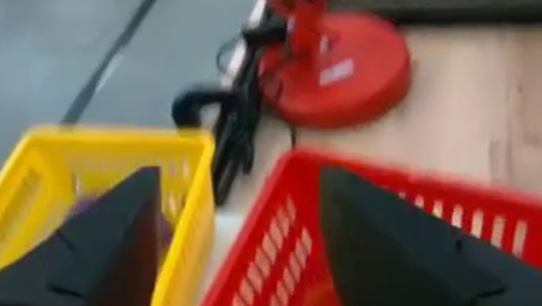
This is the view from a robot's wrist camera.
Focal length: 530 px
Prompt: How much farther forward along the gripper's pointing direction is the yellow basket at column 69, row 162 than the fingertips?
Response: 16.2 cm forward.

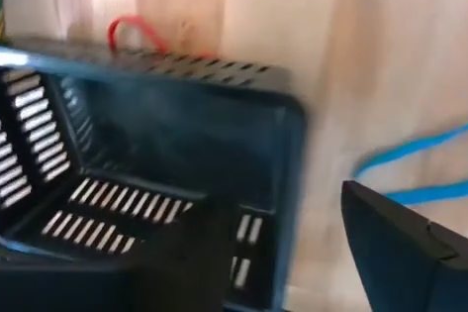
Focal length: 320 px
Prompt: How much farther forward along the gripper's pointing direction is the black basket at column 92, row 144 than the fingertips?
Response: 7.5 cm forward.

